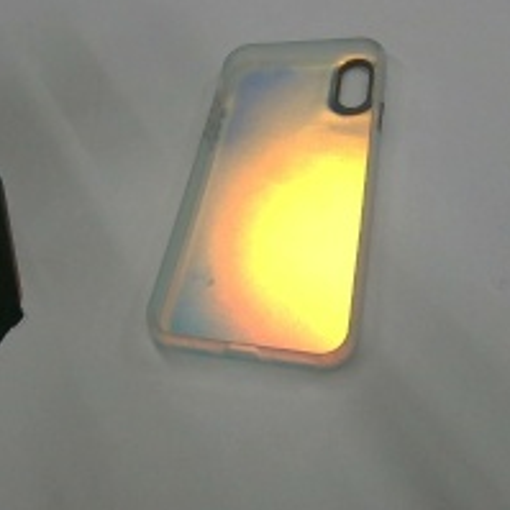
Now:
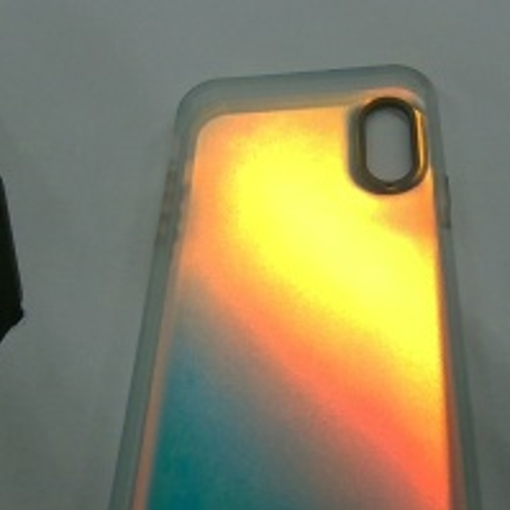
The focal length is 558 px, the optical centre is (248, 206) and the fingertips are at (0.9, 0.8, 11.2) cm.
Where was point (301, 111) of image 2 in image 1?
[302, 66]
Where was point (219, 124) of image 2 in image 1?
[250, 72]
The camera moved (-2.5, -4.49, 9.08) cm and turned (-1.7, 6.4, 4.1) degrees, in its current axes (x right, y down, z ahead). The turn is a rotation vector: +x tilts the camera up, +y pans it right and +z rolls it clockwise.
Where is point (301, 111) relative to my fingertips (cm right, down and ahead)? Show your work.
Match in image 1: (302, 66)
Lens distortion: small
With the camera's turn undone = (302, 66) rotated by (1.7, -6.4, -4.1) degrees = (229, 47)
Shift in x = 229 - 301 = -72 px
Pixels from centre = 229 - 248 = -19 px
Depth = (focal length × move right - pixels from centre × move ahead) / shift = (558 × (-2.5) - (-19) × 9.08) / (-72) = (-1395 - (-172.52)) / (-72) = -1222.48 / (-72) = 17.0 cm
Right of the camera = (x - centre x) × depth / focal length = (301 - 248) × 17.0 / 558 = 1.6 cm
Down from the camera = (y - centre y) × depth / focal length = (111 - 206) × 17.0 / 558 = -2.9 cm
From the fingertips = (right, down, depth) - fingertips = (1.6, -2.9, 17.0) - (0.9, 0.8, 11.2) = (0.7, -3.7, 5.8) cm
Between the fingers? no
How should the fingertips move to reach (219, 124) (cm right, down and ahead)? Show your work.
Match in image 1: (250, 72)
Lens distortion: small
With the camera's turn undone = (250, 72) rotated by (1.7, -6.4, -4.1) degrees = (177, 56)
Shift in y = 56 - 124 = -68 px
Pixels from centre = 56 - 206 = -150 px
Depth = (focal length × move down - pixels from centre × move ahead) / shift = (558 × (-4.49) - (-150) × 9.08) / (-68) = (-2505.42 - (-1362)) / (-68) = -1143.42 / (-68) = 16.8 cm
Right of the camera = (x - centre x) × depth / focal length = (219 - 248) × 16.8 / 558 = -0.9 cm
Down from the camera = (y - centre y) × depth / focal length = (124 - 206) × 16.8 / 558 = -2.5 cm
From the fingertips = (right, down, depth) - fingertips = (-0.9, -2.5, 16.8) - (0.9, 0.8, 11.2) = (-1.8, -3.3, 5.6) cm
Between the fingers? no
